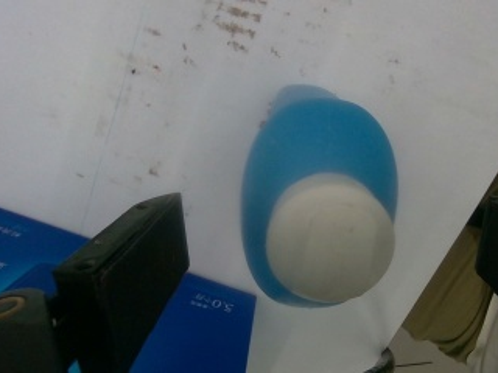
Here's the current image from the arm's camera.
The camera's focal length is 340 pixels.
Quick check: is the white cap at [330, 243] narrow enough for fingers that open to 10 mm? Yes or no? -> No
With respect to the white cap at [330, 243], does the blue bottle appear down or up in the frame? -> Up
